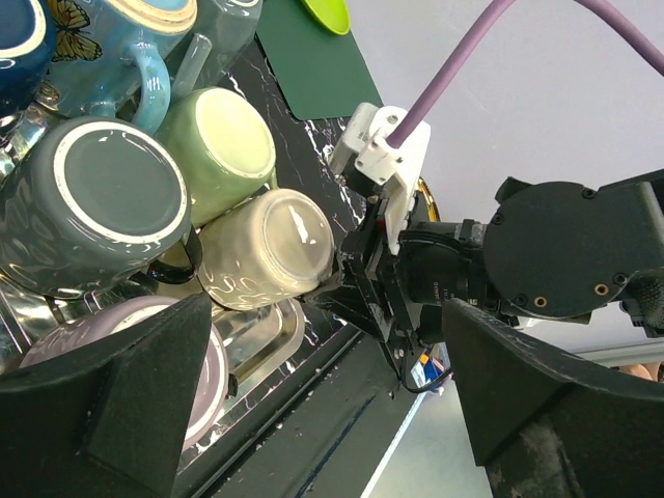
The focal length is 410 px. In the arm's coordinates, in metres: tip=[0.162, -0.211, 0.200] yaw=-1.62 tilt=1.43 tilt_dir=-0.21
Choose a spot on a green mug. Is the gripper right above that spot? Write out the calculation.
Green mug: at (223, 145)
Where the gripper would land: (104, 372)
Error right in the picture ~ 0.004 m
Error up in the picture ~ 0.143 m
Picture right, in the arm's axes = (cos(yaw), sin(yaw)) = (cos(-1.62), sin(-1.62)) = (-0.049, -0.999)
Picture up, in the arm's axes = (-sin(yaw), cos(yaw)) = (0.999, -0.049)
Move = error right * picture right + error up * picture up = 0.004 * (-0.049, -0.999) + 0.143 * (0.999, -0.049) = (0.143, -0.011) m
Target = tip + move = (0.162, -0.211) + (0.143, -0.011) = (0.305, -0.222) m
Length of the move = sqrt(0.143**2 + (-0.011)**2) = 0.143 m
Lined up (within 0.02 m)? 0.143 >= 0.02, so no
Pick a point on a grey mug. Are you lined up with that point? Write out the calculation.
Grey mug: at (104, 192)
Where the gripper would land: (104, 372)
Error right in the picture ~ -0.057 m
Error up in the picture ~ 0.070 m
Picture right, in the arm's axes = (cos(yaw), sin(yaw)) = (cos(-1.62), sin(-1.62)) = (-0.049, -0.999)
Picture up, in the arm's axes = (-sin(yaw), cos(yaw)) = (0.999, -0.049)
Move = error right * picture right + error up * picture up = -0.057 * (-0.049, -0.999) + 0.070 * (0.999, -0.049) = (0.073, 0.054) m
Target = tip + move = (0.162, -0.211) + (0.073, 0.054) = (0.235, -0.157) m
Length of the move = sqrt(0.073**2 + 0.054**2) = 0.091 m
Lined up (within 0.02 m)? 0.091 >= 0.02, so no
